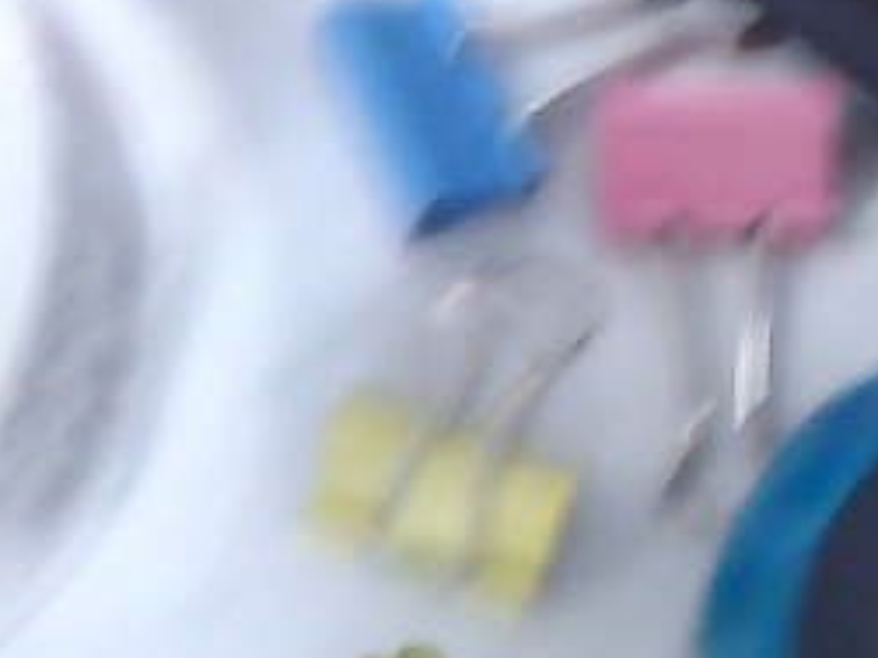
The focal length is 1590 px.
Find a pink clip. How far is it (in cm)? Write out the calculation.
Position in the image: (715, 159)
Opposite edges: (596, 157), (837, 157)
Size in pixels = 837 - 596 = 241 px
Real size ≈ 2.6 cm
Depth = focal length · real size / size in pixels = 1590 · 2.6 / 241 = 17.2 cm
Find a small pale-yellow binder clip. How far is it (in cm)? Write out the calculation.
Position in the image: (428, 481)
Opposite edges: (413, 564), (531, 261)
Size in pixels = √((531 - 413)² + (564 - 261)²) = 325 px
Real size ≈ 3.6 cm
Depth = focal length · real size / size in pixels = 1590 · 3.6 / 325 = 17.6 cm
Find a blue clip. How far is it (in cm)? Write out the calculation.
Position in the image: (404, 47)
Opposite edges: (368, 129), (494, 68)
Size in pixels = √((494 - 368)² + (129 - 68)²) = 140 px
Real size ≈ 1.6 cm
Depth = focal length · real size / size in pixels = 1590 · 1.6 / 140 = 18.2 cm
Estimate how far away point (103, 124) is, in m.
0.174
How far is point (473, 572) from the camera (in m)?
0.165
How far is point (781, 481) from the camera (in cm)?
15.4
